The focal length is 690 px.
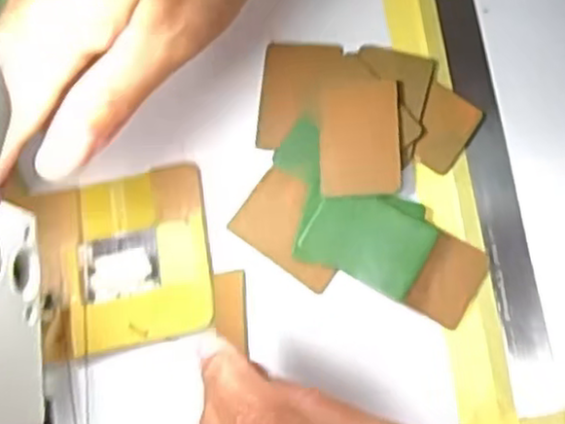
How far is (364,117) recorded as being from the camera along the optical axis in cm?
30.1

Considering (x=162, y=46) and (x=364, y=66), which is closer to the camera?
(x=162, y=46)

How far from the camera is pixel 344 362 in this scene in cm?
29.2

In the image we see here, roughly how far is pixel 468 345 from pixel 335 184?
8.7cm

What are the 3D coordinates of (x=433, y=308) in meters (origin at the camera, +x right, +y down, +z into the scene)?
(0.064, 0.040, 0.291)

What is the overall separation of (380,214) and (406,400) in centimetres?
7.5

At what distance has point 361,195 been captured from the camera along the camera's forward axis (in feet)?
0.974

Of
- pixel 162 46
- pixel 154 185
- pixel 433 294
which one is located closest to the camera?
pixel 162 46

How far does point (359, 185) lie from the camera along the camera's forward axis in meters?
0.298

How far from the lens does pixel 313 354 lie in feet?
0.969

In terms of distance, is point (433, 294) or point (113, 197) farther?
point (113, 197)

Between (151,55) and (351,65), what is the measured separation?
96mm

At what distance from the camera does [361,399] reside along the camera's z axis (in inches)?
11.32

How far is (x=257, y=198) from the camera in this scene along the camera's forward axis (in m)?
0.314

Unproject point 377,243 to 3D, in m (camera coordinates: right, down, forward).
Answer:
(0.040, 0.013, 0.291)

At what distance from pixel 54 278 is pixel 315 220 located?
0.113 m

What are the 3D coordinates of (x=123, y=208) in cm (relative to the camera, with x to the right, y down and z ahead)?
(-6.7, -0.3, 32.5)

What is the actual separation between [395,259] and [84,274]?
133 mm

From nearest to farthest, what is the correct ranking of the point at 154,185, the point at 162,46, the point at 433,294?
the point at 162,46, the point at 433,294, the point at 154,185

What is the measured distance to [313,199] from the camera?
304mm

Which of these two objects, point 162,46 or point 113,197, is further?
point 113,197

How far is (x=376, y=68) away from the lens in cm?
30.5

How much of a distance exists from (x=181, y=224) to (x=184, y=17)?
0.100 m
